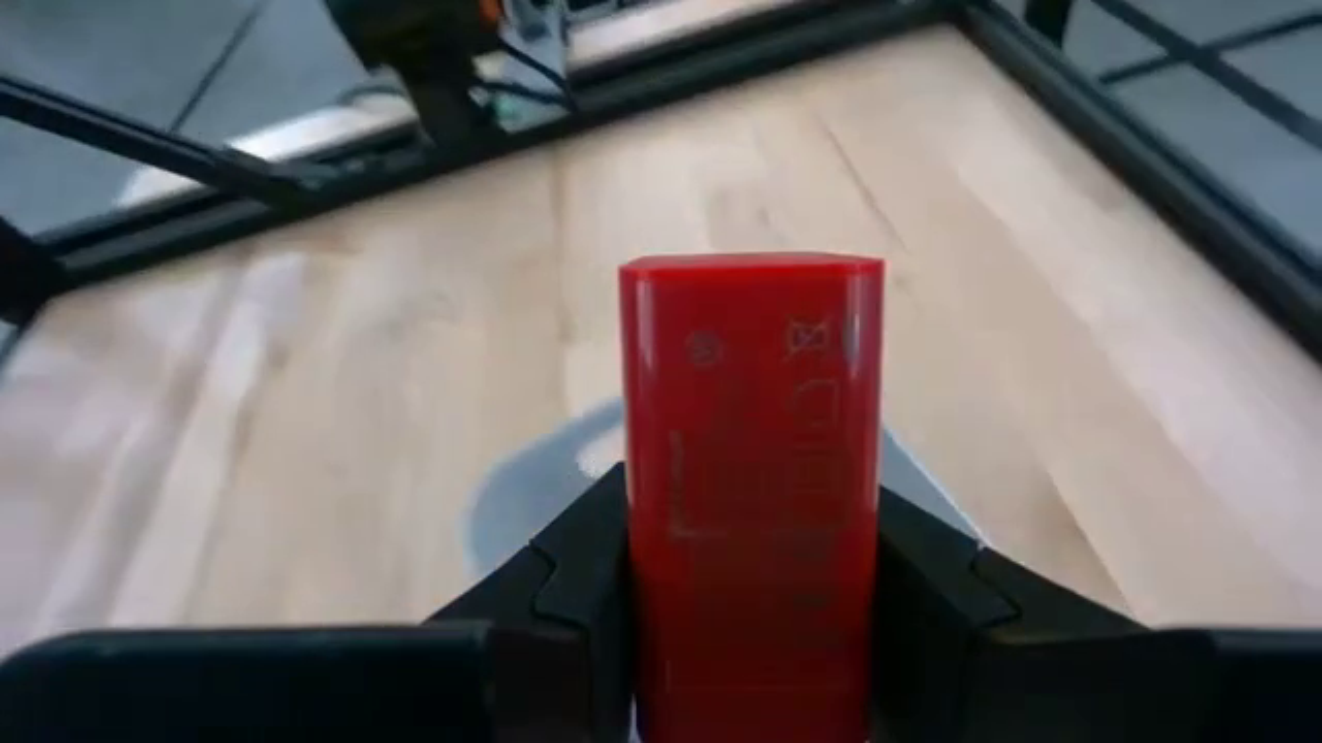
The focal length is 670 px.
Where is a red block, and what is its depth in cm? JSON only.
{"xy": [750, 327], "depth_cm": 6.5}
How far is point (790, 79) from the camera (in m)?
0.475
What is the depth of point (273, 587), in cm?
30.7
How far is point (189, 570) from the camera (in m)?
0.325
